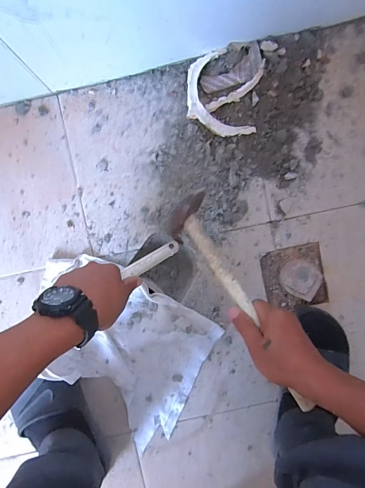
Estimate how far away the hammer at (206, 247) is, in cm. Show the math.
Opposite edges: (192, 195), (303, 411)
Physical span parallel to the image plane: about 33.0 cm
Span in pixels = sqrt((303 - 192)^2 + (411 - 195)^2) = 243 px
Focal length: about 340 px
Depth = focal length * physical span / span in pixels = 340 * 33.0 / 243 = 46.2 cm
